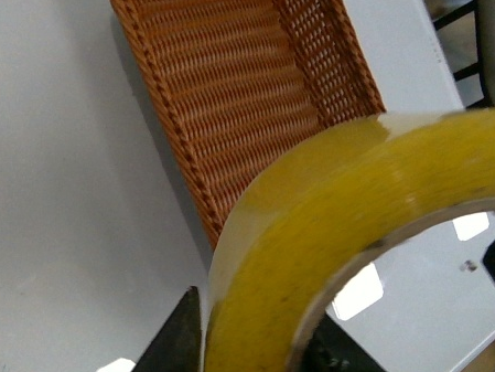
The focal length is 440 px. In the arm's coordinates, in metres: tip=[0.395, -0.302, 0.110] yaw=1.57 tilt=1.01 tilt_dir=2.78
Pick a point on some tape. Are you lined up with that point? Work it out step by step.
Tape: pixel (364, 186)
Going straight down, the gripper lands at: (244, 306)
Error right in the picture ~ -0.006 m (measured parallel to the ground, though from here the point appears right of the landing spot)
Error up in the picture ~ 0.012 m
Picture right, in the arm's axes = (cos(yaw), sin(yaw)) = (cos(1.57), sin(1.57)) = (0.001, 1.000)
Picture up, in the arm's axes = (-sin(yaw), cos(yaw)) = (-1.000, 0.001)
Move = error right * picture right + error up * picture up = -0.006 * (0.001, 1.000) + 0.012 * (-1.000, 0.001) = (-0.012, -0.006) m
New position = tip + move = (0.395, -0.302) + (-0.012, -0.006) = (0.383, -0.308) m
Distance to move = sqrt((-0.012)**2 + (-0.006)**2) = 0.013 m
Lined up (within 0.02 m)? 0.013 < 0.02, so yes
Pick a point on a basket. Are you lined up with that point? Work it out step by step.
Basket: pixel (239, 31)
Going straight down, the gripper lands at: (244, 306)
Error right in the picture ~ 0.130 m
Error up in the picture ~ 0.308 m
Picture right, in the arm's axes = (cos(yaw), sin(yaw)) = (cos(1.57), sin(1.57)) = (0.001, 1.000)
Picture up, in the arm's axes = (-sin(yaw), cos(yaw)) = (-1.000, 0.001)
Move = error right * picture right + error up * picture up = 0.130 * (0.001, 1.000) + 0.308 * (-1.000, 0.001) = (-0.308, 0.130) m
New position = tip + move = (0.395, -0.302) + (-0.308, 0.130) = (0.087, -0.172) m
Distance to move = sqrt((-0.308)**2 + 0.130**2) = 0.334 m
Lined up (within 0.02 m)? 0.334 >= 0.02, so no
